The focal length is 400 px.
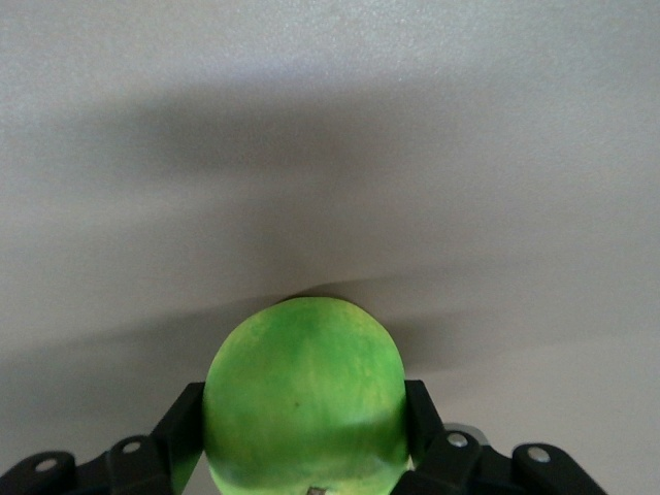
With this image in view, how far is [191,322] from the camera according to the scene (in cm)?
17.7

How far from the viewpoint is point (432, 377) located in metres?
0.191

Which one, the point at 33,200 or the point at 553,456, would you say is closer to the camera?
the point at 553,456

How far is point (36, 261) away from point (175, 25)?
0.112m

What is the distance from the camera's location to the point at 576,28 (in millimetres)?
127

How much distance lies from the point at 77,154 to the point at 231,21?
7.4cm

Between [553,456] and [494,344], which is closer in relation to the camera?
[553,456]

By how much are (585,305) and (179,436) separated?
16.9 cm

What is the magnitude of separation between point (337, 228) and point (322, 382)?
60 millimetres

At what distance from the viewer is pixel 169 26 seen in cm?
12.7

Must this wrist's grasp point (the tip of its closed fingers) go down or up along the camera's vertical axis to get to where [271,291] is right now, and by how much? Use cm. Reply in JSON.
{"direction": "up", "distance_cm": 4.2}

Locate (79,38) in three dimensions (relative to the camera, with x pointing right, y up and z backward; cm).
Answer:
(-8.2, 6.8, -12.8)

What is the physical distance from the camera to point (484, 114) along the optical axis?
0.139 meters

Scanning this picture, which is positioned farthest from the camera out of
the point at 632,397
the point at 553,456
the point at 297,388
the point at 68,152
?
the point at 632,397

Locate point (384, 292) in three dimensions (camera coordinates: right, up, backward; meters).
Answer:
(0.022, -0.018, -0.170)

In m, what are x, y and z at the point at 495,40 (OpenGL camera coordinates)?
(0.053, 0.068, -0.129)

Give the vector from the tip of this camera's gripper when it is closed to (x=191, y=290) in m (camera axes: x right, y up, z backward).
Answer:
(-0.049, 0.042, -0.006)

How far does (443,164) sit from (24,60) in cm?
14.7

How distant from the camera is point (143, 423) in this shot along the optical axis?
0.204 meters

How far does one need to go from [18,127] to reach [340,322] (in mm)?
134

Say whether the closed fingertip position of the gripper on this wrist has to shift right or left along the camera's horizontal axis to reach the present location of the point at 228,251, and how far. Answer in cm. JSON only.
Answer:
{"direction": "left", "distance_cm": 3.1}

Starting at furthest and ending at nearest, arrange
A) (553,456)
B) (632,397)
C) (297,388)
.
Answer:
(632,397) → (297,388) → (553,456)

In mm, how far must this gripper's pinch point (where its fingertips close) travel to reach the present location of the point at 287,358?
44

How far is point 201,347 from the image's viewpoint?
7.18 inches

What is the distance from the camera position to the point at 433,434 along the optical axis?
0.115 metres

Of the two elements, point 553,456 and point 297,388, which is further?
point 297,388

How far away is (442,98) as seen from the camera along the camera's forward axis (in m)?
0.136
